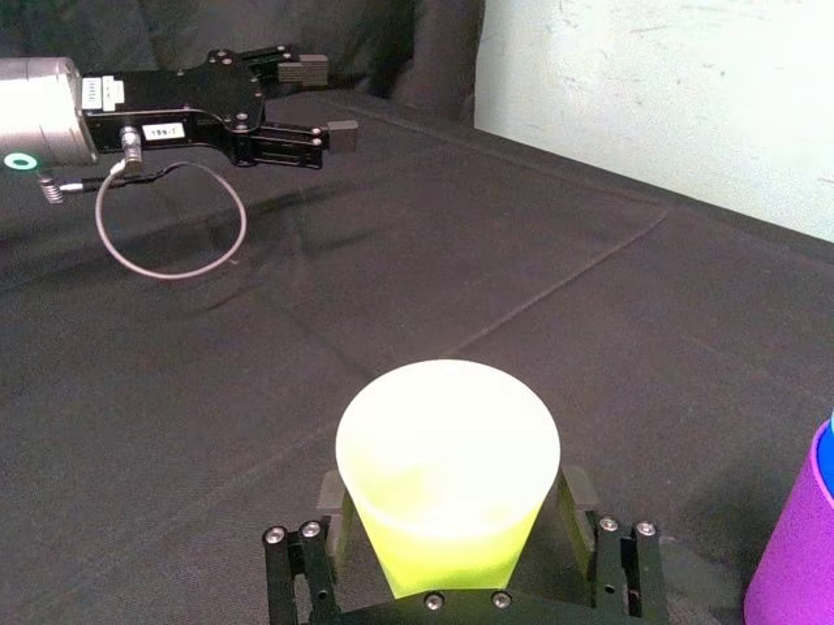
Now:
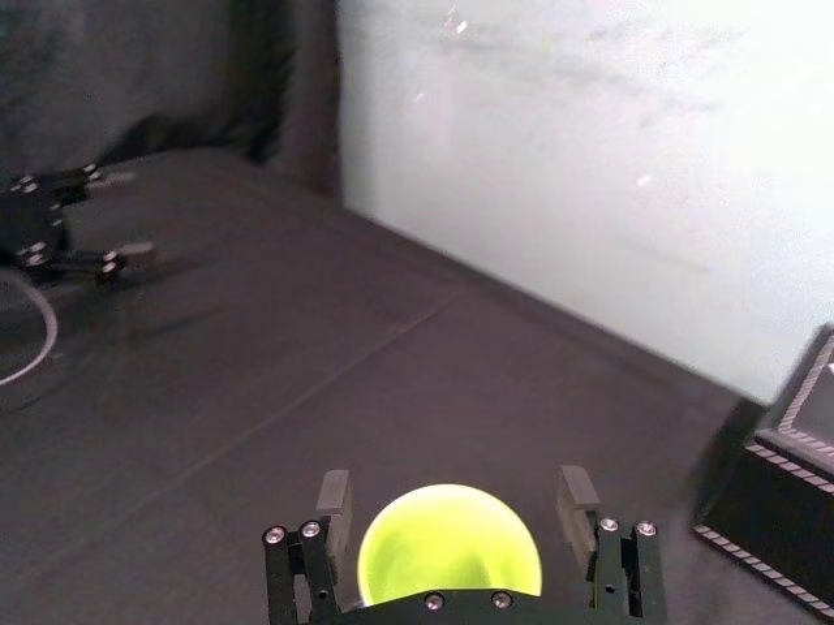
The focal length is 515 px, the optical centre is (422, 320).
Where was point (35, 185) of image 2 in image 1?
[230, 60]
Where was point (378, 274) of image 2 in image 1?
[563, 195]
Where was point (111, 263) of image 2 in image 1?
[317, 139]
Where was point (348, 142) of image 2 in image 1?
[475, 89]
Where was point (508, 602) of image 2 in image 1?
on the gripper
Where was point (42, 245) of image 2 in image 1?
[245, 116]
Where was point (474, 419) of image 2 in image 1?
[736, 342]
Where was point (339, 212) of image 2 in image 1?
[496, 140]
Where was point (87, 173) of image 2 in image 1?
[280, 52]
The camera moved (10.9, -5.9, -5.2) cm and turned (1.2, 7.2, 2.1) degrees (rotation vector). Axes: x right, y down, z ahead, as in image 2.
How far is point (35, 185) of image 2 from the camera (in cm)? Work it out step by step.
Same point in image 1: (230, 60)
Lens distortion: small
With the camera's turn undone = (230, 60) rotated by (-1.2, -7.2, -2.1) degrees = (145, 67)
Shift in y = 67 - 185 = -118 px
Pixels from centre = 67 - 320 = -253 px
Depth = (focal length * move down - pixels from centre * move ahead) / shift = (515 * (-5.9) - (-253) * (-5.2)) / (-118) = (-3038.5 - 1315.6) / (-118) = -4354.1 / (-118) = 36.9 cm
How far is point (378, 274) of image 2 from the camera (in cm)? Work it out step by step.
Same point in image 1: (563, 195)
Lens distortion: small
With the camera's turn undone = (563, 195) rotated by (-1.2, -7.2, -2.1) degrees = (491, 206)
Shift in x = 491 - 378 = 113 px
Pixels from centre = 491 - 422 = 69 px
Depth = (focal length * move right - pixels from centre * move ahead) / shift = (515 * 10.9 - 69 * (-5.2)) / 113 = (5613.5 - (-358.8)) / 113 = 5972.3 / 113 = 52.9 cm
